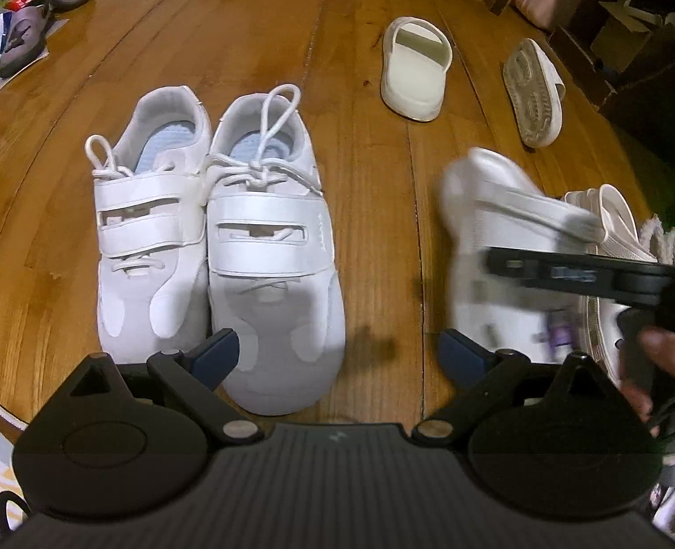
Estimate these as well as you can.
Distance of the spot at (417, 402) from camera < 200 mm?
no

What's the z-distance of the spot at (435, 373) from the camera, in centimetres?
27.2 cm

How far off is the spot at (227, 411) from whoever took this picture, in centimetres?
6.9 cm

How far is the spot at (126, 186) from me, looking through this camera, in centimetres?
18.1 cm

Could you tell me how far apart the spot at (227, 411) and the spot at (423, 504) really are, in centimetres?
4.7 cm

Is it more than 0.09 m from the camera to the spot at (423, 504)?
no

